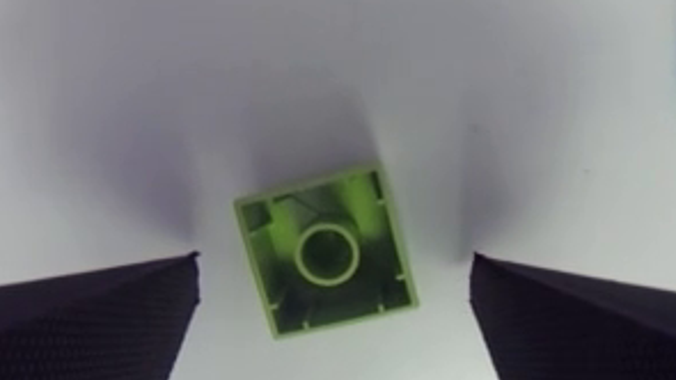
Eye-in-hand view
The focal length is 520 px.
Before I do anything, I need to know how wide the green brick @ column 312, row 266 is.
Answer: 3.2 cm
Find the distance between the green brick @ column 312, row 266 and the camera.
Answer: 10.4 cm
